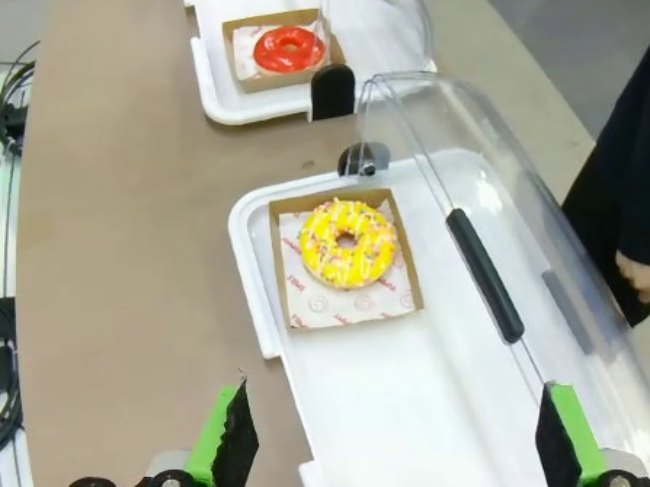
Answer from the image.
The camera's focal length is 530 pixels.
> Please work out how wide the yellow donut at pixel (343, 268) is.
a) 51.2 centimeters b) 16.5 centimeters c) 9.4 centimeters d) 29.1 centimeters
c)
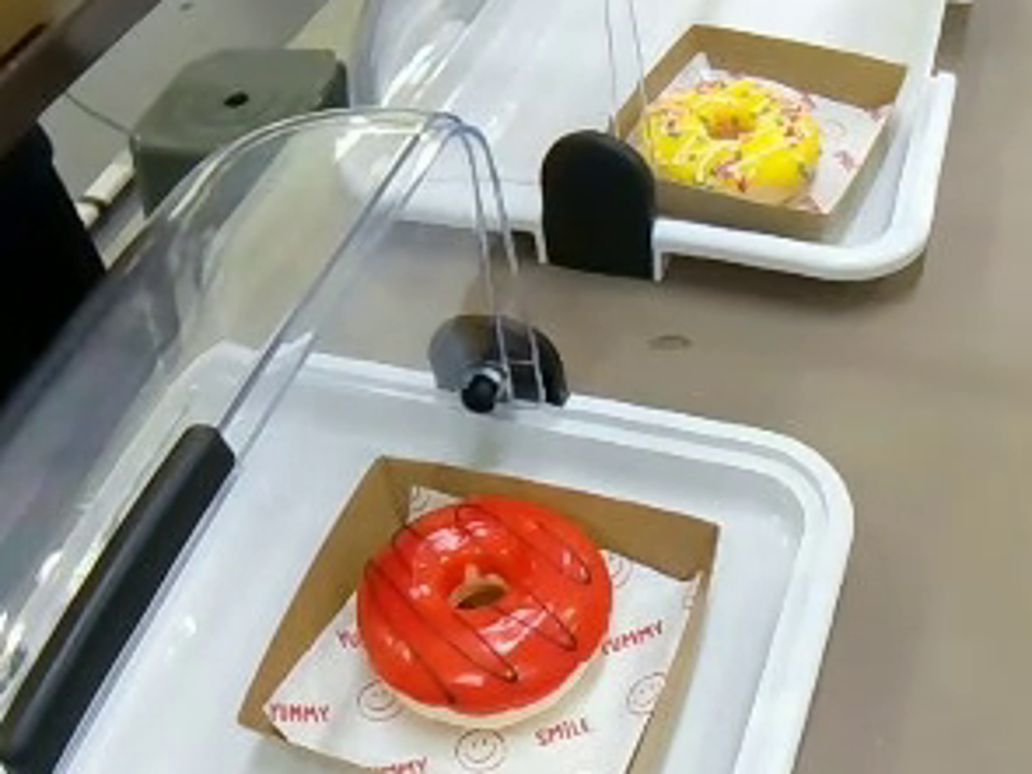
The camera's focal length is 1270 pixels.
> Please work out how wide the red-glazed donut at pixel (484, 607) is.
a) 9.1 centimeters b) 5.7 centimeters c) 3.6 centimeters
a)
